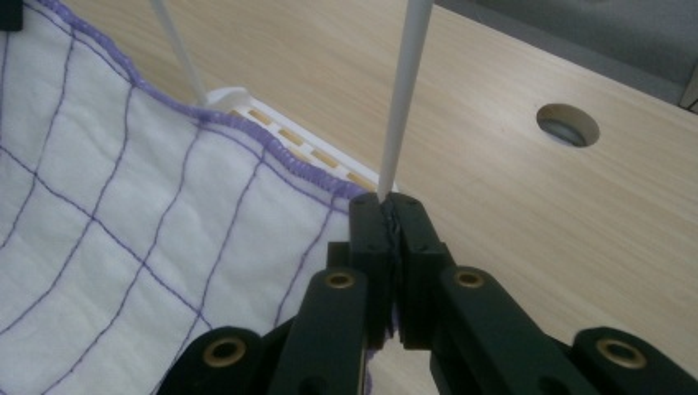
Say the depth of the spot at pixel (147, 232).
Answer: About 218 millimeters
Tell me the distance from the viewpoint to the cloth at pixel (124, 229).
Answer: About 219 millimeters
distance from camera to the spot at pixel (69, 282)?
Answer: About 206 millimeters
I need to know: is the spot at pixel (544, 139) nearer the camera than the spot at pixel (109, 206) is? (Y/N)
Answer: N
